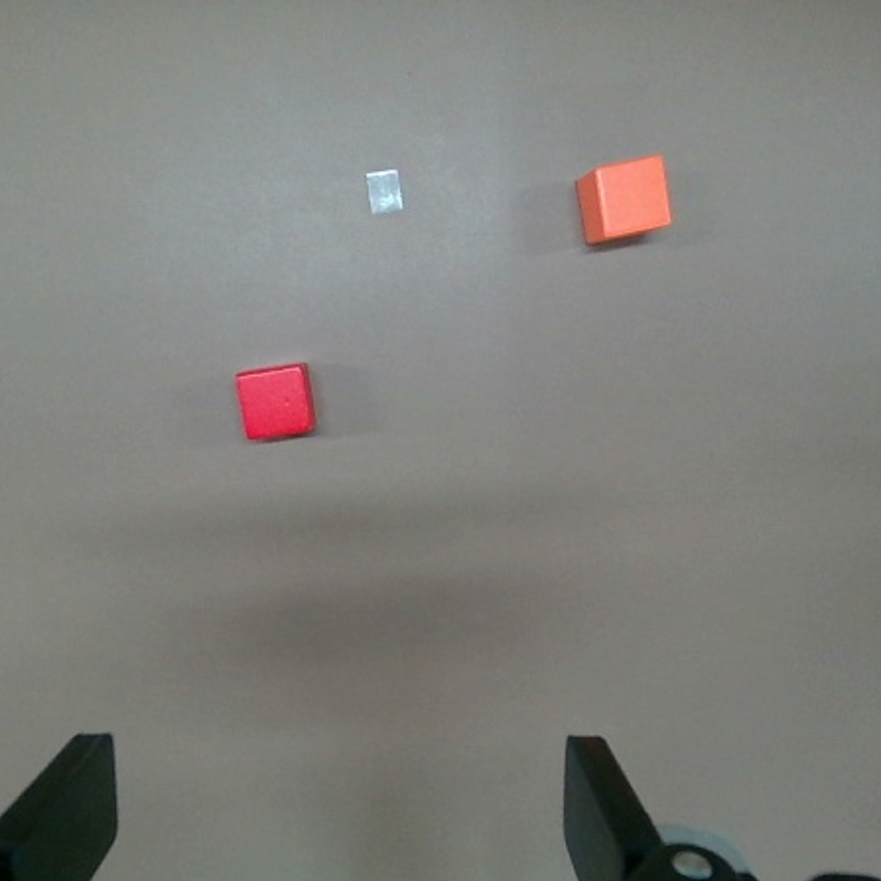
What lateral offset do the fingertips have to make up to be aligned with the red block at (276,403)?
About 2.9 inches left.
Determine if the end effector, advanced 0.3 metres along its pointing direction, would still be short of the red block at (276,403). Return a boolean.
True
